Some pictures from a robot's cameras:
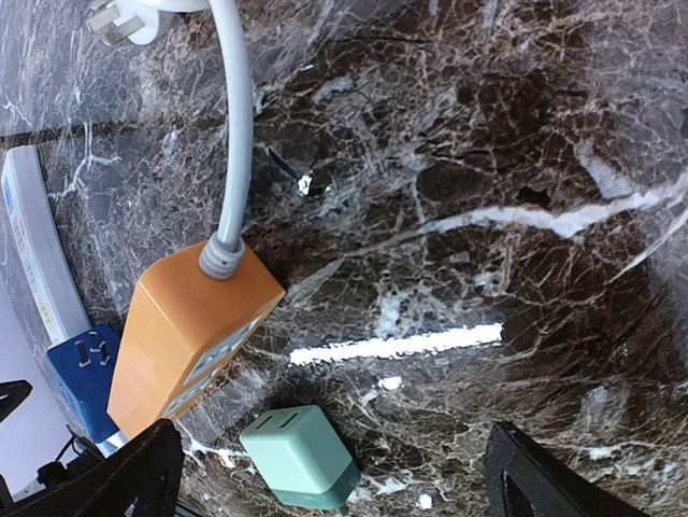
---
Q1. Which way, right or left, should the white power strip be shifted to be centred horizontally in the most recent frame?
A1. right

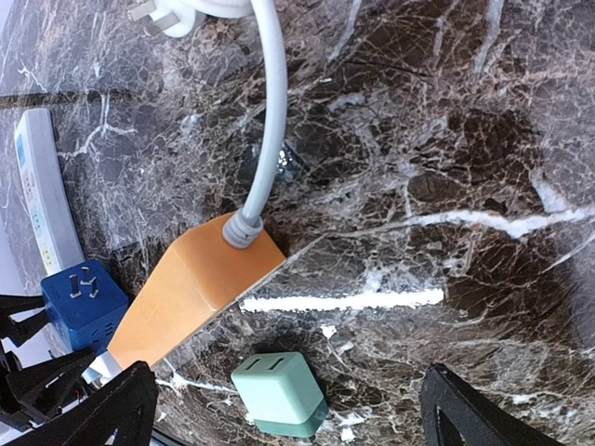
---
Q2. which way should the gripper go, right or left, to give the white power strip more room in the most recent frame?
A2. right

